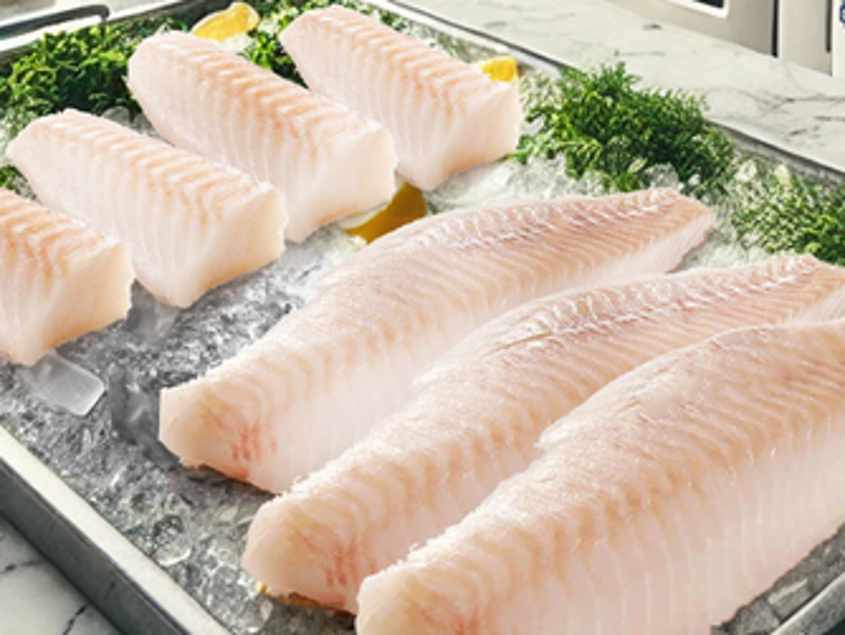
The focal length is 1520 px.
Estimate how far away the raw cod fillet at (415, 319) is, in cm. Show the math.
Edge pixels: (180, 462), (660, 189)
Actual span ≈ 38.2 cm
Span in the image = √((660 − 180)² + (462 − 189)²) = 552 px
Distance from the camera = focal length × actual span ÷ span in the image = 1520 × 38.2 ÷ 552 = 105.2 cm
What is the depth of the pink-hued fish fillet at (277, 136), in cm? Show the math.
Edge pixels: (128, 61), (391, 199)
Actual span ≈ 26.1 cm
Span in the image = √((391 − 128)² + (199 − 61)²) = 297 px
Distance from the camera = focal length × actual span ÷ span in the image = 1520 × 26.1 ÷ 297 = 133.6 cm
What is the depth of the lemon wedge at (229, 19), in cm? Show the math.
Edge pixels: (199, 38), (256, 10)
Actual span ≈ 6.6 cm
Span in the image = √((256 − 199)² + (38 − 10)²) = 64 px
Distance from the camera = focal length × actual span ÷ span in the image = 1520 × 6.6 ÷ 64 = 156.8 cm
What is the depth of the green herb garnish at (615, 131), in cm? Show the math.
Edge pixels: (528, 99), (735, 172)
Actual span ≈ 19.1 cm
Span in the image = √((735 − 528)² + (172 − 99)²) = 219 px
Distance from the camera = focal length × actual span ÷ span in the image = 1520 × 19.1 ÷ 219 = 132.6 cm
